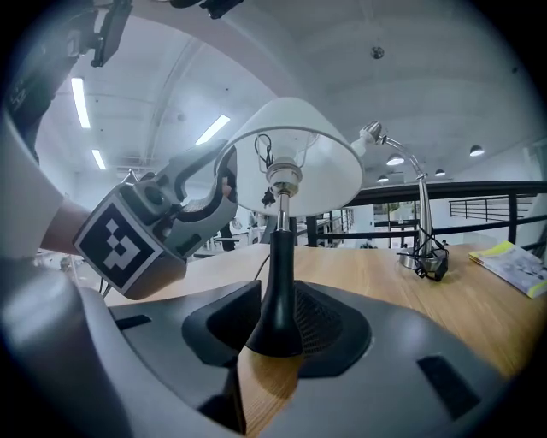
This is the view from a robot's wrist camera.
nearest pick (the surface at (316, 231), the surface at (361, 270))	the surface at (361, 270)
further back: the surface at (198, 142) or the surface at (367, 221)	the surface at (367, 221)
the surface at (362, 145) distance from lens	0.31 meters
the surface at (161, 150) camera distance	3.25 meters
